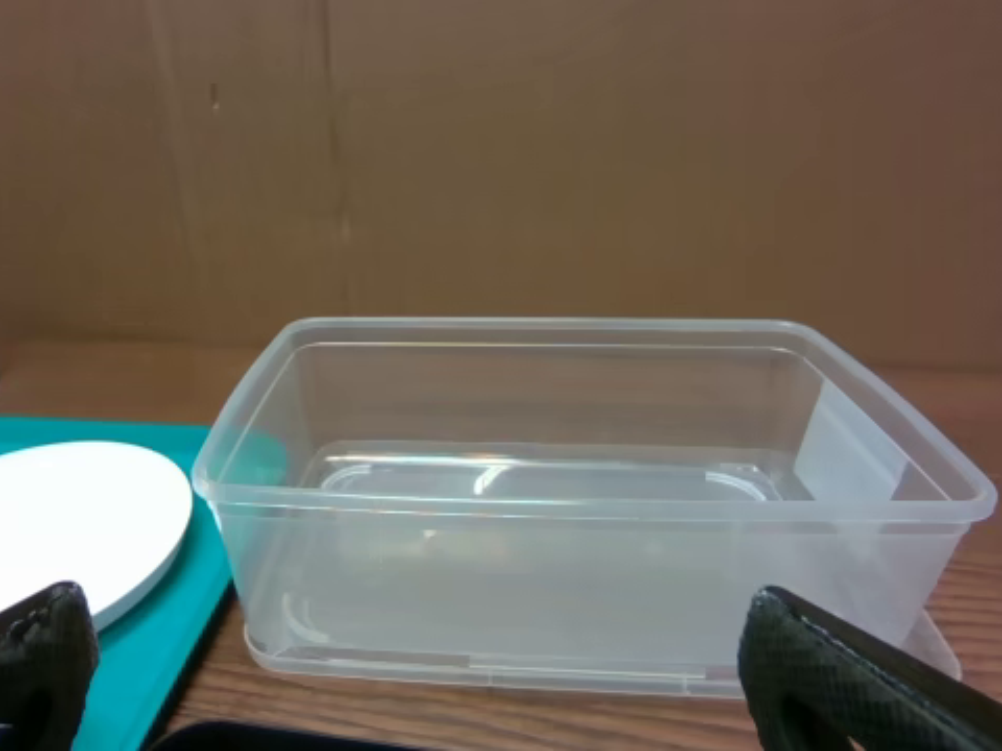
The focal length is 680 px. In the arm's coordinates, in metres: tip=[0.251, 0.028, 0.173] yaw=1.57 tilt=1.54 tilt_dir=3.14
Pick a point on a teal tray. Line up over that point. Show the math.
Teal tray: pixel (149, 643)
Going straight down, the gripper lands: below the image
Error right in the image ~ -0.133 m
Error up in the image ~ 0.164 m
Image right, in the arm's axes = (cos(yaw), sin(yaw)) = (cos(1.57), sin(1.57)) = (0.001, 1.000)
Image up, in the arm's axes = (-sin(yaw), cos(yaw)) = (-1.000, 0.001)
Move = error right * image right + error up * image up = -0.133 * (0.001, 1.000) + 0.164 * (-1.000, 0.001) = (-0.164, -0.133) m
New position = tip + move = (0.251, 0.028) + (-0.164, -0.133) = (0.087, -0.105) m
Length of the move = sqrt((-0.164)**2 + (-0.133)**2) = 0.211 m
Lined up to begin with (within 0.02 m)? 0.211 >= 0.02, so no
